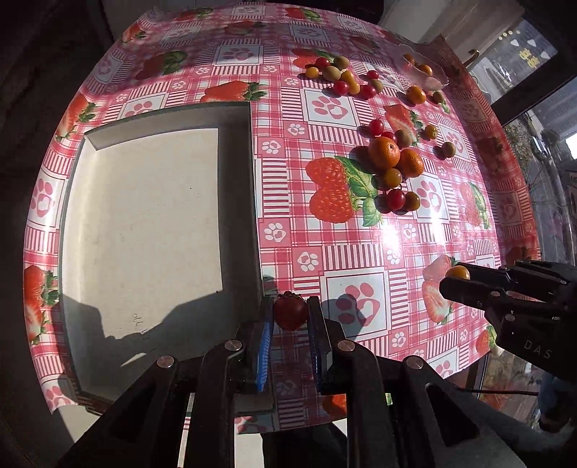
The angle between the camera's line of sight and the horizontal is 74 degrees.
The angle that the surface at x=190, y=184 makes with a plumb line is 89 degrees.
